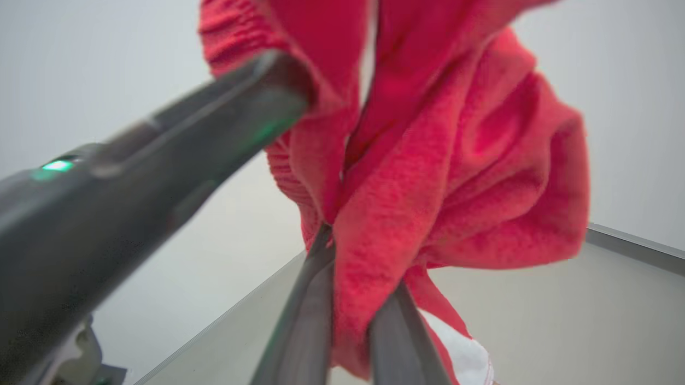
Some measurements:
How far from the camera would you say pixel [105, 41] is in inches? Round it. The camera's distance to pixel [105, 41] comes out to 16 in.
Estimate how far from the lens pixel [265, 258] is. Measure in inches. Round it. The camera is separated from pixel [265, 258] by 29 in.
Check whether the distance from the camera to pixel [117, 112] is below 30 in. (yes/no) yes
